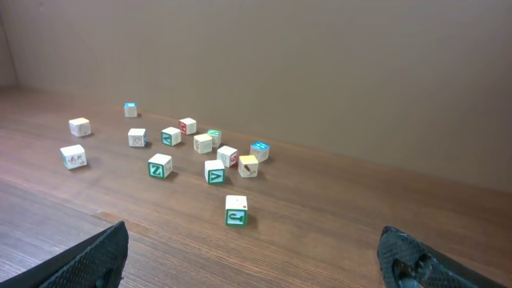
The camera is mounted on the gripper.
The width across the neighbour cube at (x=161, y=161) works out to 4.0 cm.
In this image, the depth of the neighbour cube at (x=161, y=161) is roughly 44.6 cm.
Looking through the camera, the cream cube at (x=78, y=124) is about 55.2 cm away.
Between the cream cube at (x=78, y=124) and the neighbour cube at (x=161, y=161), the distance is 25.1 cm.
